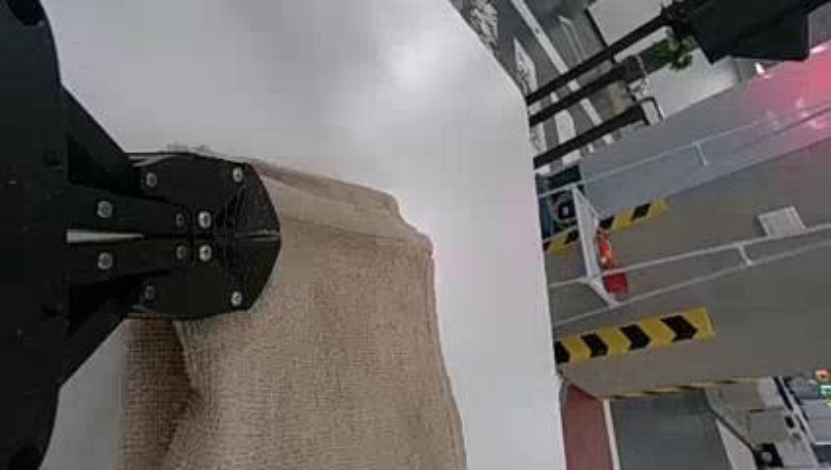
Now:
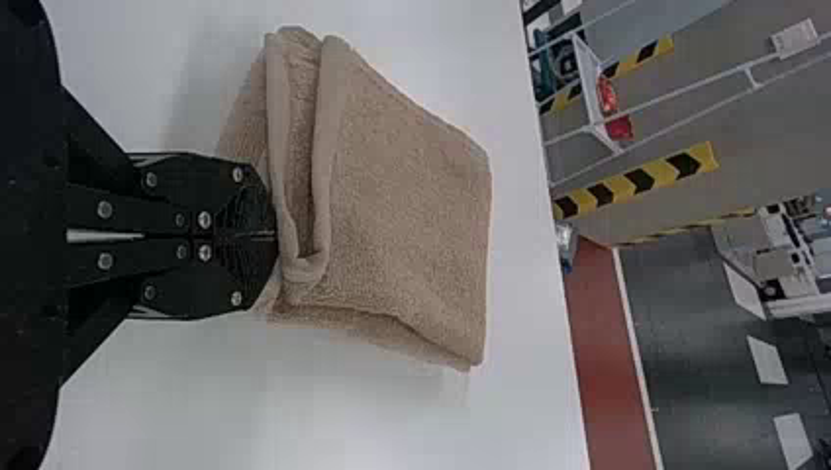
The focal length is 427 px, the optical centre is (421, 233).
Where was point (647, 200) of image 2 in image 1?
[642, 358]
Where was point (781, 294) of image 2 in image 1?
[778, 462]
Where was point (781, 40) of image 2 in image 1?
[767, 221]
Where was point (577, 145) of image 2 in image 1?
[573, 293]
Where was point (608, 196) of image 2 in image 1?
[602, 349]
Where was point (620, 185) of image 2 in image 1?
[614, 338]
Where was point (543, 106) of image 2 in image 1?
[544, 245]
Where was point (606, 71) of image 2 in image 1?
[602, 223]
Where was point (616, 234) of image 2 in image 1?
[608, 386]
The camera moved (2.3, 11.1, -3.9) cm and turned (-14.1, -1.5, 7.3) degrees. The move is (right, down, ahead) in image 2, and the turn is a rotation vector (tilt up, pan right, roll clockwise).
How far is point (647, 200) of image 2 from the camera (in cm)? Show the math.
In image 1: (642, 358)
Lens distortion: small
Corrected for the turn = (642, 358) rotated by (14.1, 1.5, -7.3) degrees = (656, 222)
Shift in y = 222 - 200 = 22 px
Pixels from centre = 222 - 233 = -11 px
Depth = (focal length * move down - pixels from centre * move ahead) / shift = (427 * 11.1 - (-11) * (-3.9)) / 22 = (4739.7 - 42.9) / 22 = 4696.8 / 22 = 213.5 cm
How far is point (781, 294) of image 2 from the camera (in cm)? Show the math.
In image 1: (778, 462)
Lens distortion: small
Corrected for the turn = (778, 462) rotated by (14.1, 1.5, -7.3) degrees = (785, 301)
Shift in y = 301 - 294 = 7 px, too small to triangulate
Depth ≈ 693.7 cm
